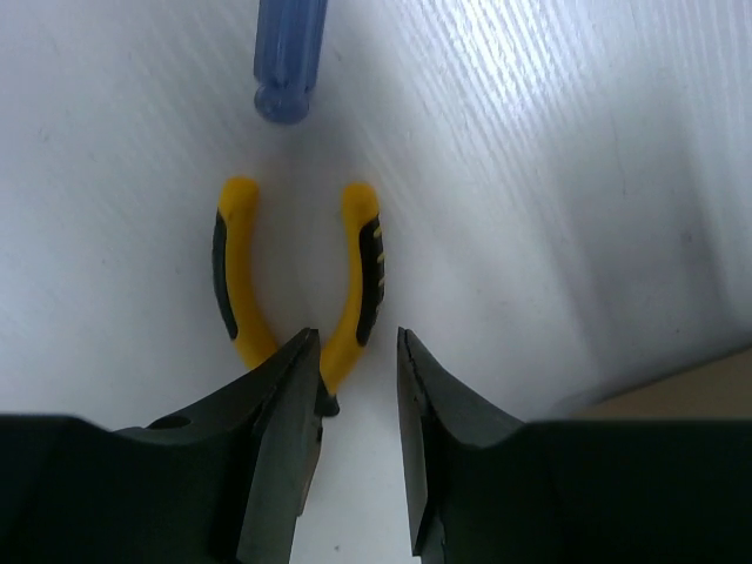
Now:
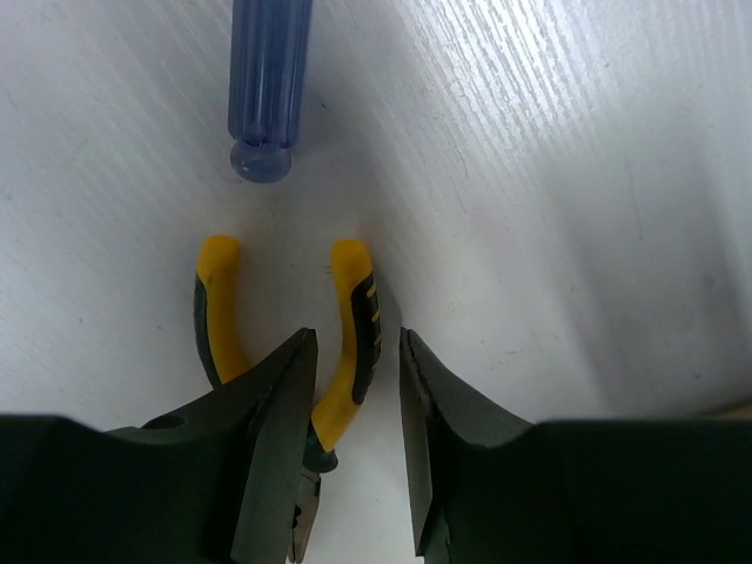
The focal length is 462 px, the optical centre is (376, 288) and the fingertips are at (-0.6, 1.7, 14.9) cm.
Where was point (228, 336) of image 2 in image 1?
[244, 274]
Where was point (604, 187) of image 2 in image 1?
[591, 143]
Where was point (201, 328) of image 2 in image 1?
[219, 264]
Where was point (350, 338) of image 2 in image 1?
[356, 279]
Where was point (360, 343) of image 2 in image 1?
[365, 284]
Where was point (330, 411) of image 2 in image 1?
[335, 354]
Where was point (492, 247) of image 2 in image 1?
[489, 197]
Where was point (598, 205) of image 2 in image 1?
[586, 159]
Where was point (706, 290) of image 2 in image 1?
[684, 246]
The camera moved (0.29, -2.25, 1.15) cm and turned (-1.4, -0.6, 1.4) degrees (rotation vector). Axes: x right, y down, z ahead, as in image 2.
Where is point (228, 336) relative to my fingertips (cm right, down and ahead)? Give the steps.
In image 1: (244, 274)
Lens distortion: small
Without the rotation = (244, 274) rotated by (1.4, 0.6, -1.4) degrees = (249, 266)
Parallax in y = 266 - 336 = -70 px
Pixels from centre = 266 - 288 = -22 px
Depth = (focal length * move down - pixels from centre * move ahead) / parallax = (462 * (-2.25) - (-22) * 1.15) / (-70) = (-1039.5 - (-25.3)) / (-70) = -1014.2 / (-70) = 14.5 cm
Right of the camera = (x - centre x) * depth / focal length = (228 - 376) * 14.5 / 462 = -4.6 cm
Down from the camera = (y - centre y) * depth / focal length = (336 - 288) * 14.5 / 462 = 1.5 cm
From the fingertips = (right, down, depth) - fingertips = (-4.6, 1.5, 14.5) - (-0.6, 1.7, 14.9) = (-4.0, -0.2, -0.4) cm
Between the fingers? maybe
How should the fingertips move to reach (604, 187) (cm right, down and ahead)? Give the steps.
In image 1: (591, 143)
Lens distortion: small
Without the rotation = (591, 143) rotated by (1.4, 0.6, -1.4) degrees = (595, 124)
Parallax in y = 124 - 187 = -63 px
Pixels from centre = 124 - 288 = -164 px
Depth = (focal length * move down - pixels from centre * move ahead) / parallax = (462 * (-2.25) - (-164) * 1.15) / (-63) = (-1039.5 - (-188.6)) / (-63) = -850.9 / (-63) = 13.5 cm
Right of the camera = (x - centre x) * depth / focal length = (604 - 376) * 13.5 / 462 = 6.7 cm
Down from the camera = (y - centre y) * depth / focal length = (187 - 288) * 13.5 / 462 = -3.0 cm
From the fingertips = (right, down, depth) - fingertips = (6.7, -3.0, 13.5) - (-0.6, 1.7, 14.9) = (7.3, -4.7, -1.4) cm
Between the fingers? no
